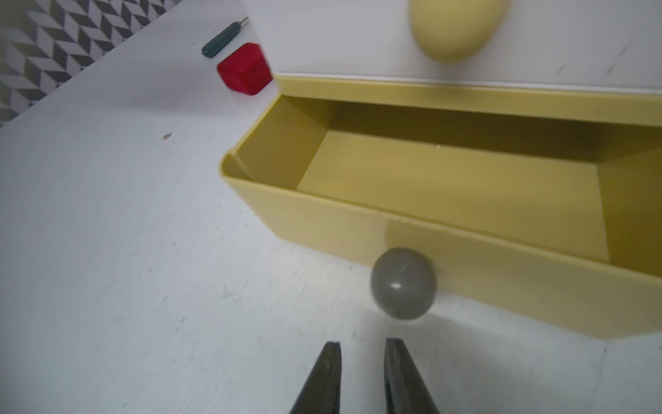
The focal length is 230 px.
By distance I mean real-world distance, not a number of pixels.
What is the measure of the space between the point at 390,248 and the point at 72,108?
0.478 meters

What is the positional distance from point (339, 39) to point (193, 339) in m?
0.173

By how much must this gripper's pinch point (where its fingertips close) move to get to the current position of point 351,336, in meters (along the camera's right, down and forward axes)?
(-0.002, 0.010, 0.031)

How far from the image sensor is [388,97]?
11.3cm

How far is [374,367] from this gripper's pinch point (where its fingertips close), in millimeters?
32

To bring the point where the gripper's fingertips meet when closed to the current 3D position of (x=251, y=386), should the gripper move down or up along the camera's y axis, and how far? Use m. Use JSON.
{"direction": "down", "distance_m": 0.033}

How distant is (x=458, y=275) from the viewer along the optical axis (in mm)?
100

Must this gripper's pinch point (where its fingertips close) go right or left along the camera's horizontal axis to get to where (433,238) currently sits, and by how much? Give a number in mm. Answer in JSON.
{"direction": "right", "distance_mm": 27}

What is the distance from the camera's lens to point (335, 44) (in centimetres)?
10.5

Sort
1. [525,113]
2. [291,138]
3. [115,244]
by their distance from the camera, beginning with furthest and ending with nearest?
[115,244], [291,138], [525,113]

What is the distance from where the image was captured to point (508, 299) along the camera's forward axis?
0.335 feet

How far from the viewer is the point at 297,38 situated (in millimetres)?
109

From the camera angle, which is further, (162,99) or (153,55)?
(153,55)

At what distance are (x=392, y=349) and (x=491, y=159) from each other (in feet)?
0.456

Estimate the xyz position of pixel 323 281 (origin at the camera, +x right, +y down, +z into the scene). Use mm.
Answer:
(-13, 38, 142)

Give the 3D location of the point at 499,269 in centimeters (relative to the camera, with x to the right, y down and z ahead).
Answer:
(5.6, 1.8, 8.4)

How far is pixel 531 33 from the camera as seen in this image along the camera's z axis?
0.079 metres

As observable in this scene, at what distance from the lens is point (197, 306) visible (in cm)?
15.0

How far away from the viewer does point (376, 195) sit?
0.528ft

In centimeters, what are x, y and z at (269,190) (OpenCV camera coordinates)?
(-3.3, -1.0, 10.2)

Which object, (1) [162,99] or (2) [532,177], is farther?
(1) [162,99]

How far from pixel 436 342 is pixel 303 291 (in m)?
0.077

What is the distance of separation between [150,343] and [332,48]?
19.0cm

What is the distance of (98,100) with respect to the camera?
1.038ft

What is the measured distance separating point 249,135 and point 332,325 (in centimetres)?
10.8

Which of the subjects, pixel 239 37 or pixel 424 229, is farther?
pixel 239 37

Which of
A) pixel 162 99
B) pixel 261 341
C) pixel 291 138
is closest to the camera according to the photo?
pixel 261 341
